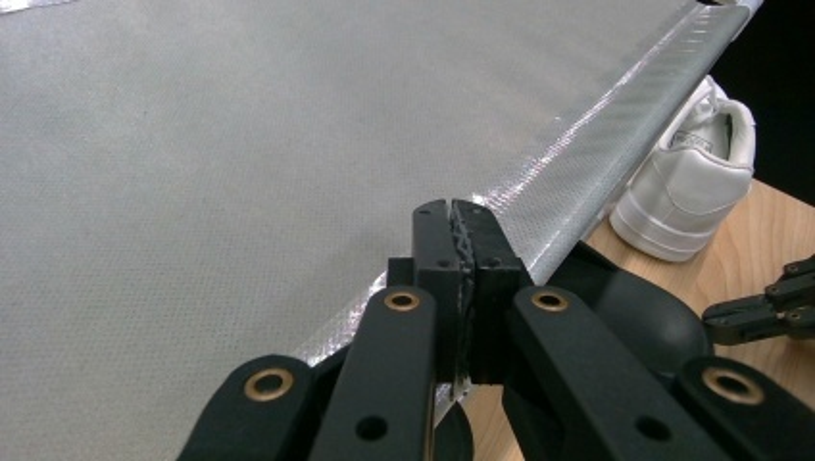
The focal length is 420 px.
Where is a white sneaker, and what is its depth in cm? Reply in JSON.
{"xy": [689, 187], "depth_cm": 32.0}
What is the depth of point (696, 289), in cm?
35.9
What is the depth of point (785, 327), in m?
0.274
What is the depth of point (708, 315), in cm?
29.7
